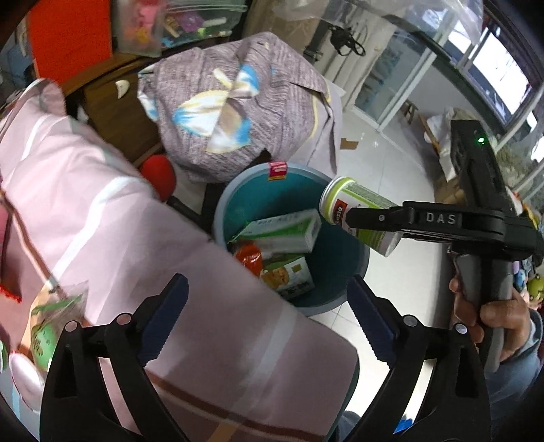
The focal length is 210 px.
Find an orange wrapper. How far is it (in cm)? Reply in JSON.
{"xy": [250, 257], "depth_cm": 33.6}
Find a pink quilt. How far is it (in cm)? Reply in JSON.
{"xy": [136, 238], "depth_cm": 14.7}
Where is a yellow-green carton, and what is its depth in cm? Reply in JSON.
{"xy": [289, 275], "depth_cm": 34.1}
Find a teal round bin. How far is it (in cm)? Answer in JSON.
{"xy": [238, 190], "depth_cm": 30.3}
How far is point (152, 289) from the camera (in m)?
0.14
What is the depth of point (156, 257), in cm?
14.4
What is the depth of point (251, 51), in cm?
27.3
